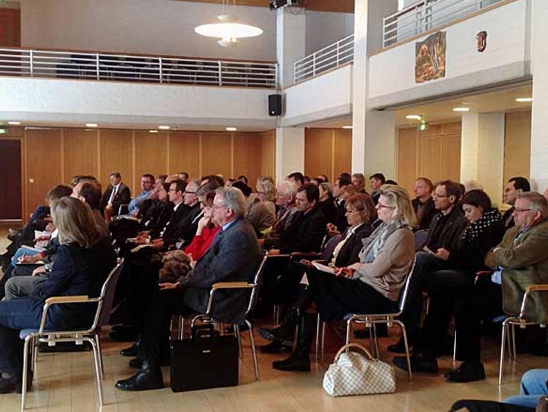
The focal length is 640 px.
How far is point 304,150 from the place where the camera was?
15.9 metres

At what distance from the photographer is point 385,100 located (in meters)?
9.60

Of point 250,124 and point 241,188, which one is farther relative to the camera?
point 250,124

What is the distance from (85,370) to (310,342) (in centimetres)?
161

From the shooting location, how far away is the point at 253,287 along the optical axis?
165 inches

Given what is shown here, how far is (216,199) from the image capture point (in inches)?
171

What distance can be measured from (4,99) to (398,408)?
35.7 feet

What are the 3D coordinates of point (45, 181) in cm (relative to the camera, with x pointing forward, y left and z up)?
(1527, 546, 58)

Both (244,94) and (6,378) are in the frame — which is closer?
(6,378)

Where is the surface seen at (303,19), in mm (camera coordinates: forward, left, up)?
(14626, -675, 4268)

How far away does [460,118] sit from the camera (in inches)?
486

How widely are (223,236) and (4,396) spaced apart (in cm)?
167

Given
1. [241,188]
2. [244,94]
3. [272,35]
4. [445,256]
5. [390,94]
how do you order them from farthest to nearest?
[272,35] > [244,94] > [390,94] > [241,188] > [445,256]

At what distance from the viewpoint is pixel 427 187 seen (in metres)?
6.76

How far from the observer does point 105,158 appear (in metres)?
15.7

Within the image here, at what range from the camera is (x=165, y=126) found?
14644 mm

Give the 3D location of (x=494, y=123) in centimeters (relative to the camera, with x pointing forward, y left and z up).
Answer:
(1135, -391, 146)

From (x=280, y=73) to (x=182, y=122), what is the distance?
2.56 metres

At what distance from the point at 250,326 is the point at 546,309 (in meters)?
1.92

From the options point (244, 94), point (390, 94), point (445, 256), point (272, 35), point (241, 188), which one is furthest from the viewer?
point (272, 35)

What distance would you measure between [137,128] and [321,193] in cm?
909

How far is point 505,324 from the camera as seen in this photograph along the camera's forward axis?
417 centimetres

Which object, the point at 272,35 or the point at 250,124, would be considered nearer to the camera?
the point at 250,124
